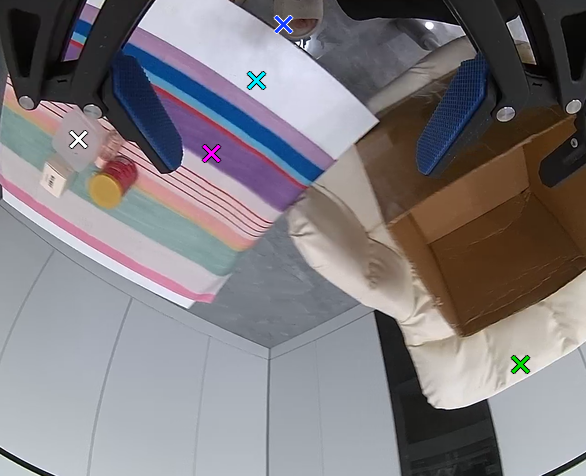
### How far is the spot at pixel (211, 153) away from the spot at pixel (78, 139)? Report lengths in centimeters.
20.6

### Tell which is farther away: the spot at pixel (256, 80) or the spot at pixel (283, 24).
spot at pixel (283, 24)

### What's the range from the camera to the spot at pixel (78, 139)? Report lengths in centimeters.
29.7

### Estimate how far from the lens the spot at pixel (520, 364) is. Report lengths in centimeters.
39.6

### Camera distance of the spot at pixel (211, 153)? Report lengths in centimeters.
35.8

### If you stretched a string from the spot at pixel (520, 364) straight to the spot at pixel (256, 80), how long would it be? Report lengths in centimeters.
68.7

